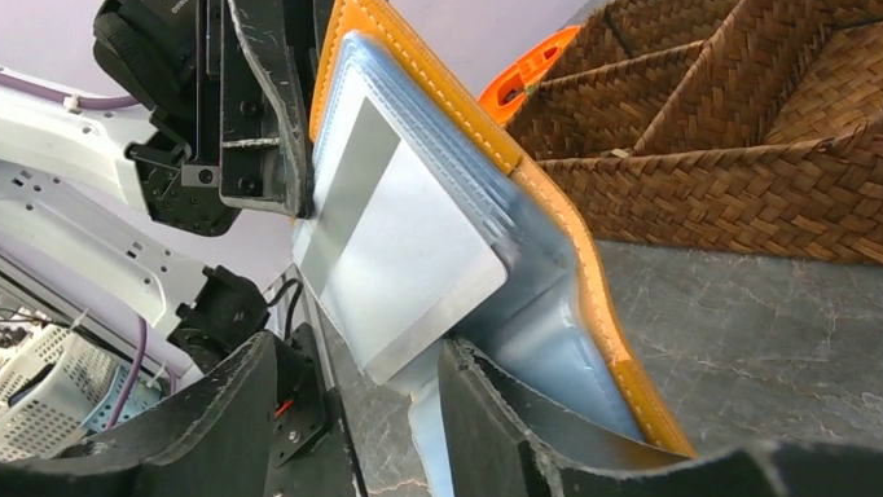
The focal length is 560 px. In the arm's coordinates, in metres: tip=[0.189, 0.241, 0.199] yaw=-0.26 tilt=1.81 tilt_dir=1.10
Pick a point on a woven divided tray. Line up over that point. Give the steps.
Woven divided tray: at (764, 167)
Where the gripper would land: (375, 357)
Error right in the picture ≈ 0.138 m
Error up in the picture ≈ 0.124 m
Picture right, in the arm's axes = (cos(yaw), sin(yaw)) = (cos(-0.26), sin(-0.26)) = (0.966, -0.257)
Picture up, in the arm's axes = (-sin(yaw), cos(yaw)) = (0.257, 0.966)
Move = error right × picture right + error up × picture up = 0.138 × (0.966, -0.257) + 0.124 × (0.257, 0.966) = (0.165, 0.084) m
Target = tip + move = (0.189, 0.241) + (0.165, 0.084) = (0.354, 0.325) m
Length of the move = √(0.165² + 0.084²) = 0.185 m
Lined up before the move (within 0.02 m)? 0.185 ≥ 0.02, so no
